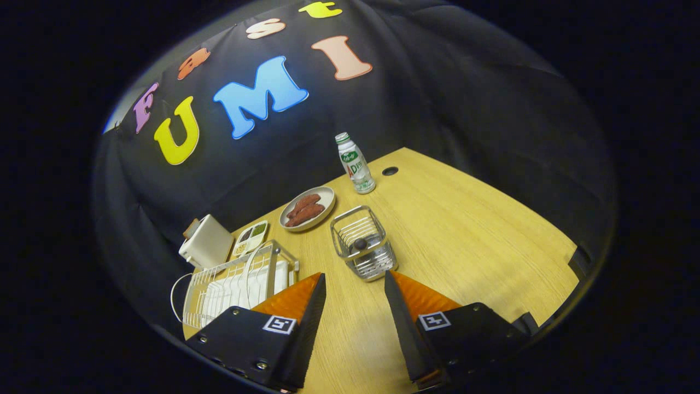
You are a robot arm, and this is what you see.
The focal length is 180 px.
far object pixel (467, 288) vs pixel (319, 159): pixel (319, 159)
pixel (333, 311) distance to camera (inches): 9.2
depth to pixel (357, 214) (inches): 17.6
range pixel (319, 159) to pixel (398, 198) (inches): 15.2
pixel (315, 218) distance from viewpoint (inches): 18.4
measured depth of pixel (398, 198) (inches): 17.6
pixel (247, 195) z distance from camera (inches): 26.0
